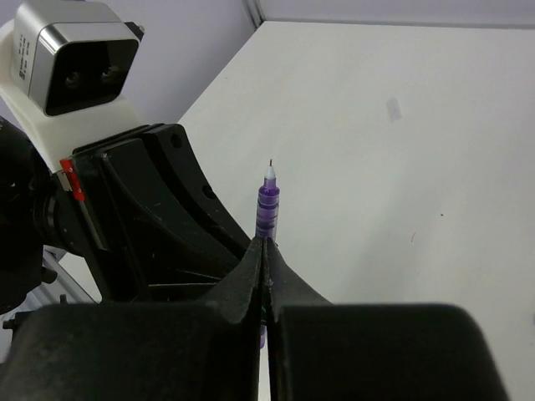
How far from the tips of my gripper is the purple pen near (268, 192), in centimeters? -> I estimate 2.6 centimetres.
